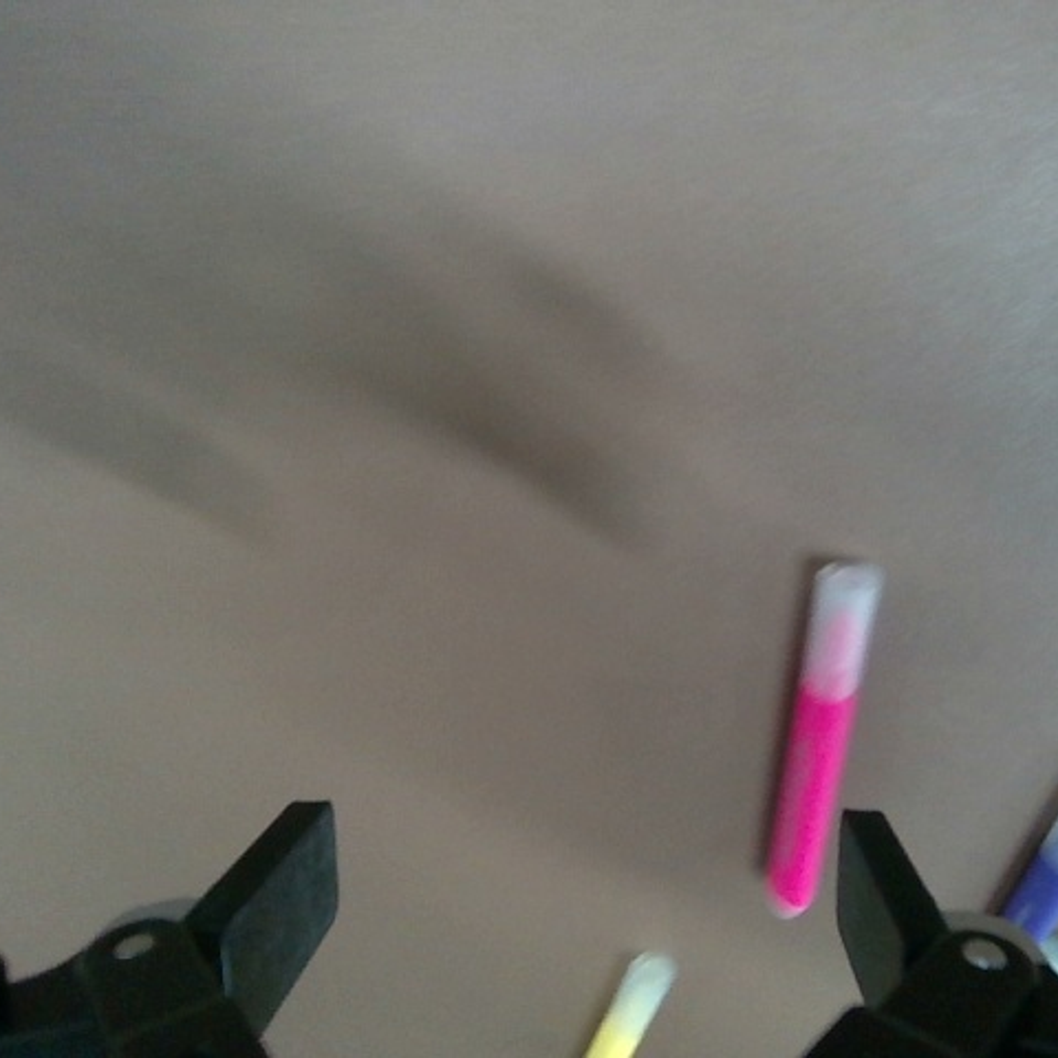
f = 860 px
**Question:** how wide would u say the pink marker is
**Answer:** Probably around 0.6in.

